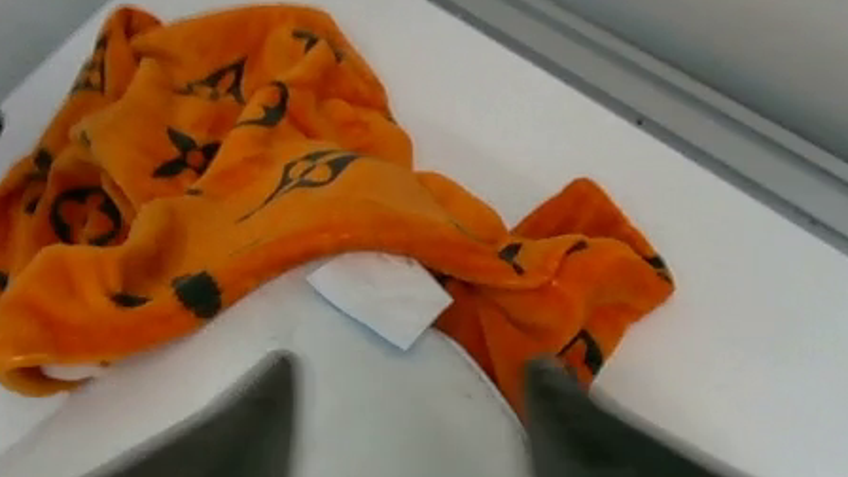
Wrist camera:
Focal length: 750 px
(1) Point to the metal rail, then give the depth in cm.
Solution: <714, 133>, 47 centimetres
